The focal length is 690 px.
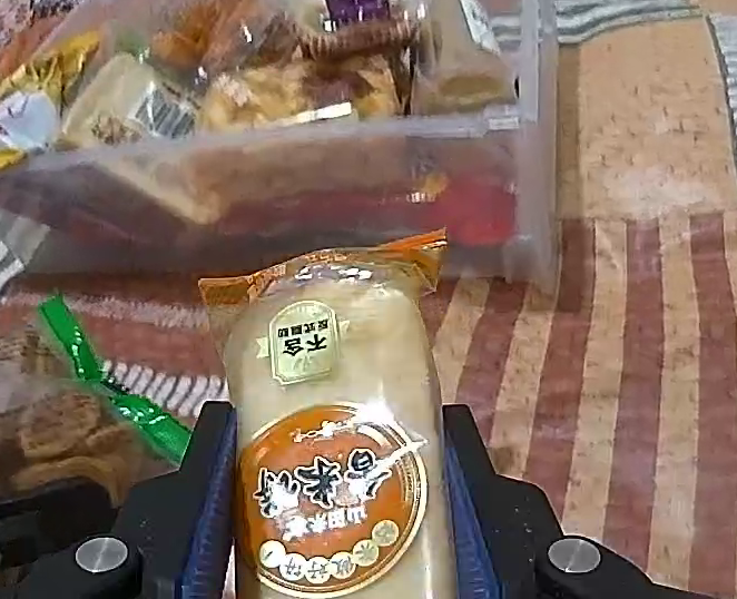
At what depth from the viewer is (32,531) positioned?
0.472 ft

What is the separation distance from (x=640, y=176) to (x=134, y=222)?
197 mm

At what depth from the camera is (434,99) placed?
0.739 ft

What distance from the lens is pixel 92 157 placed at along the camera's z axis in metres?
0.229

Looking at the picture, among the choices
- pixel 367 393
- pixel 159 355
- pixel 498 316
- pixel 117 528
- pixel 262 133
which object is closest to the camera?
pixel 117 528

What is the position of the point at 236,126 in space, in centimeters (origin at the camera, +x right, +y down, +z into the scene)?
(-4.6, -6.0, 23.1)

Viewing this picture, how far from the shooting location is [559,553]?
0.079 m

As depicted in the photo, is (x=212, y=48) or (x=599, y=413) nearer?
(x=599, y=413)

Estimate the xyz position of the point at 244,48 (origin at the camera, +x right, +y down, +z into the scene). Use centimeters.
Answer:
(-5.1, -10.4, 27.0)

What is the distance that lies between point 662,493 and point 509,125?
0.353 ft

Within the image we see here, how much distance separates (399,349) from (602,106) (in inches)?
7.91

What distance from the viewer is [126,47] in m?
0.268

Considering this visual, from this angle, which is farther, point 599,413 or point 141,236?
point 141,236

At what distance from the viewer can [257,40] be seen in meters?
0.273

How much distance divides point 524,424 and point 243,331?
0.340 feet

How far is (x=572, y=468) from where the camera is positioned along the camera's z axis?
0.182 metres

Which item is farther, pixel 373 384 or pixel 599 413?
pixel 599 413

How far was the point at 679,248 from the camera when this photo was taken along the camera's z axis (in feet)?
0.741

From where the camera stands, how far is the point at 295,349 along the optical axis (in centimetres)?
11.4

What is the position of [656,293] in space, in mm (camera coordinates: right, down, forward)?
(96, -1, 216)

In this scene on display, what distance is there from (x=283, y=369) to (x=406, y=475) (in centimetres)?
2.8

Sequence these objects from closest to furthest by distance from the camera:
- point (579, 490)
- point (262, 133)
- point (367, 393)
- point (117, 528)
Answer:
point (117, 528), point (367, 393), point (579, 490), point (262, 133)

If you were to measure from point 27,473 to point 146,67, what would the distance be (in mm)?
180
